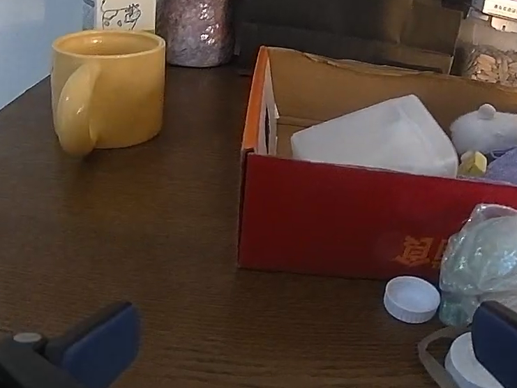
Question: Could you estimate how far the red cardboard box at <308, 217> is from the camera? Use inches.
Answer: 10.4in

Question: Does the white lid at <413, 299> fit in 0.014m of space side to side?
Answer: no

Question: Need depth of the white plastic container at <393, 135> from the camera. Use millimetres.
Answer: 301mm

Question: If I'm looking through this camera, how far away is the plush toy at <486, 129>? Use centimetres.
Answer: 43.0cm

